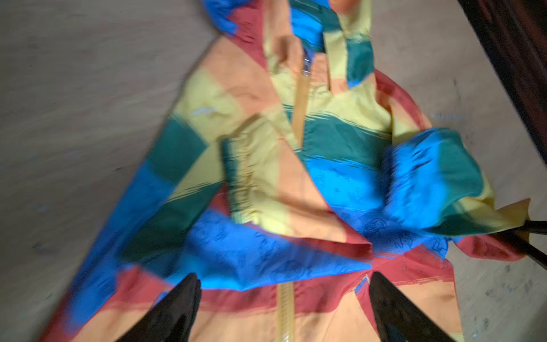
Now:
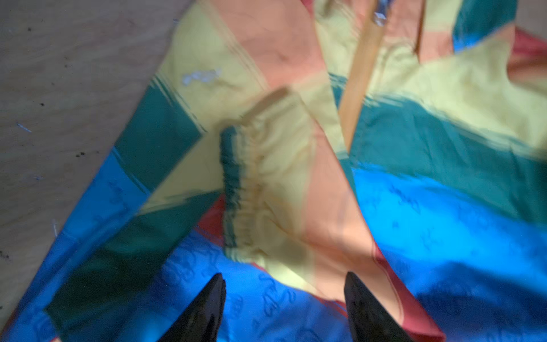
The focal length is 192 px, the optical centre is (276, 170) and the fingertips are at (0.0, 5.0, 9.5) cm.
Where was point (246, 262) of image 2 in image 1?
[245, 222]
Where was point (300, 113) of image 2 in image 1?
[268, 127]
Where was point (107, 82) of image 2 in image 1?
[138, 119]
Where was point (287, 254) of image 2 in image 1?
[272, 211]
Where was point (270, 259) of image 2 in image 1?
[263, 214]
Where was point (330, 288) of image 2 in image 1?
[303, 230]
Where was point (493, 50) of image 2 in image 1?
[366, 87]
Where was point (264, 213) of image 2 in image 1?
[254, 188]
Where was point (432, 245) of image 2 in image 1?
[360, 200]
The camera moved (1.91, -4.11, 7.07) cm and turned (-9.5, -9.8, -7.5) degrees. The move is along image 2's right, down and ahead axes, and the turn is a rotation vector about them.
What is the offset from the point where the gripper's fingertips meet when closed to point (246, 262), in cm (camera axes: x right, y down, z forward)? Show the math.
In image 1: (245, 222)
Lens distortion: small
Corrected for the turn = (245, 222) rotated by (9.5, 9.8, 7.5) degrees = (274, 186)
Disparity in y = 186 - 262 = -76 px
Pixels from centre = 186 - 170 = 16 px
Depth = (focal length * move down - pixels from centre * move ahead) / disparity = (192 * (-4.11) - 16 * 7.07) / (-76) = (-789.12 - 113.12) / (-76) = -902.24 / (-76) = 11.9 cm
Right of the camera ~ -1.9 cm
Down from the camera ~ 5.3 cm
From the fingertips = (right, down, depth) - fingertips = (-1.9, 5.3, 11.9) - (0.0, 5.0, 9.5) = (-1.9, 0.3, 2.4) cm
Between the fingers? no
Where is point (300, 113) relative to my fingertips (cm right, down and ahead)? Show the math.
In image 1: (268, 127)
Lens distortion: small
Corrected for the turn = (268, 127) rotated by (9.5, 9.8, 7.5) degrees = (310, 93)
Disparity in y = 93 - 113 = -20 px
Pixels from centre = 93 - 170 = -77 px
Depth = (focal length * move down - pixels from centre * move ahead) / disparity = (192 * (-4.11) - (-77) * 7.07) / (-20) = (-789.12 - (-544.39)) / (-20) = -244.73 / (-20) = 12.2 cm
Right of the camera ~ 1.5 cm
Down from the camera ~ -3.4 cm
From the fingertips = (right, down, depth) - fingertips = (1.5, -3.4, 12.2) - (0.0, 5.0, 9.5) = (1.5, -8.4, 2.7) cm
Between the fingers? no
